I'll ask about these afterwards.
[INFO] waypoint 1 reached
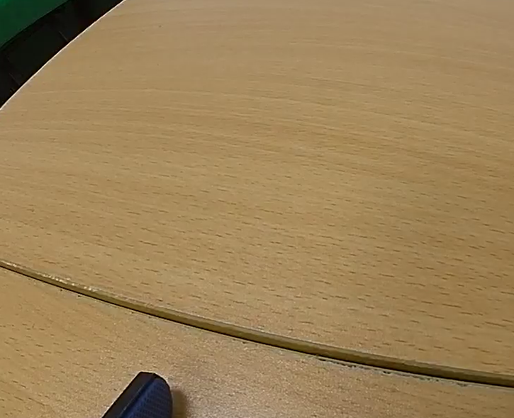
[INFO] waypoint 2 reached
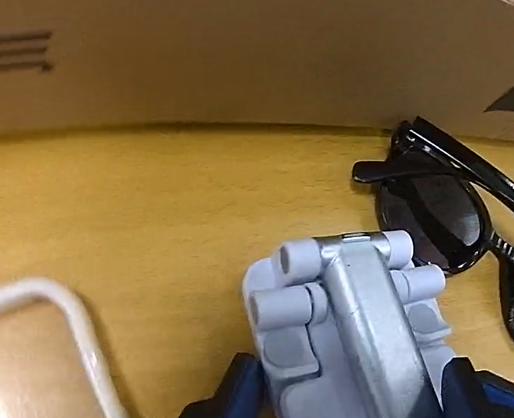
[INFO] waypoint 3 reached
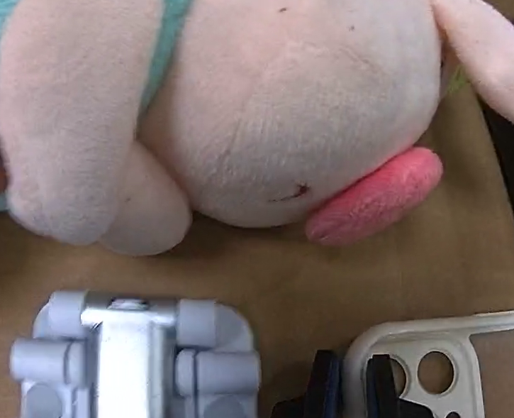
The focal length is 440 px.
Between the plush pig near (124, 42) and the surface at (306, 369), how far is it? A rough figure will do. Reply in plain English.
About 10 cm, straight-line.

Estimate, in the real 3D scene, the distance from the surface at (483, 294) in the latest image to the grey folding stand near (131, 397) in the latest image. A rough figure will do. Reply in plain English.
Straight line: 12 cm.

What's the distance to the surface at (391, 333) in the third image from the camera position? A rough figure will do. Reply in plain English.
About 12 cm from the camera.

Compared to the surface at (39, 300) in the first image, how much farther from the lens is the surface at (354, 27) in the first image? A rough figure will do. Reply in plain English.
9 cm behind.

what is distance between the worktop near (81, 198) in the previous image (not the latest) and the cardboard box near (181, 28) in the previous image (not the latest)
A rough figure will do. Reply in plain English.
approx 6 cm

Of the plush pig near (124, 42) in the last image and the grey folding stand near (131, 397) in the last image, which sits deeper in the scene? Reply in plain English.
The grey folding stand is the farther one.

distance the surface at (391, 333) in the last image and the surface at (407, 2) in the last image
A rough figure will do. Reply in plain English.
It comes to 9 cm.

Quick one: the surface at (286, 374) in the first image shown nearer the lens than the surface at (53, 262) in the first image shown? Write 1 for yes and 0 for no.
1

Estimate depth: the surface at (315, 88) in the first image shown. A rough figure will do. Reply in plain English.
It's 19 cm away.

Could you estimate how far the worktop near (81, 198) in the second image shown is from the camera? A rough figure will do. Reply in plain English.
I'd say 13 cm.

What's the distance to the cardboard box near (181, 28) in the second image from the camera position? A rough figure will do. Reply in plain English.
Estimated at 11 cm.

